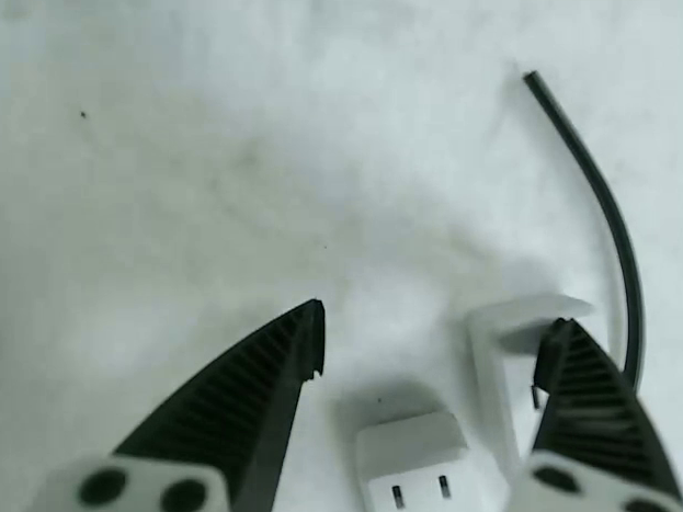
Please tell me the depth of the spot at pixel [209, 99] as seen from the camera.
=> 132 millimeters
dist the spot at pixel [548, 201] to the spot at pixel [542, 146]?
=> 15 millimeters
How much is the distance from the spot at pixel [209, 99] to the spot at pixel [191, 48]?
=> 13 millimeters
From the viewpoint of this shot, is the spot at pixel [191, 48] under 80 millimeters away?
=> no
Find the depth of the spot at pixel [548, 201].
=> 136 millimeters
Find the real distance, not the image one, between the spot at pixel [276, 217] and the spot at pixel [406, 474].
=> 75 millimeters
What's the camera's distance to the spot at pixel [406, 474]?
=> 126 millimeters
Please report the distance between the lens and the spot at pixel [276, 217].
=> 137 millimeters
